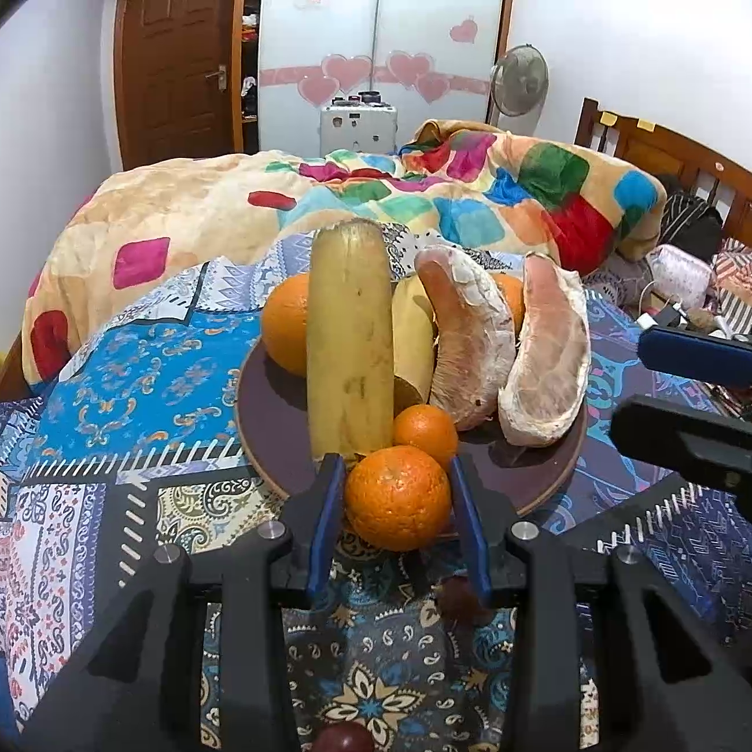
Input: In which direction, rightward or leftward from the camera, would a sideways sweep of the banana bring it into contact with the bigger orange at (285, 330)?
a: rightward
b: leftward
Output: b
Input: Which direction, right or left, would you tug the patterned cloth at (126, 369) to get it farther from the middle of the image?
a: left
b: right
Output: a
Input: Filling the blank in 'the banana is to the ___ of the bigger orange at (285, 330)', which word makes it false, right or left?
a: right
b: left
Output: b
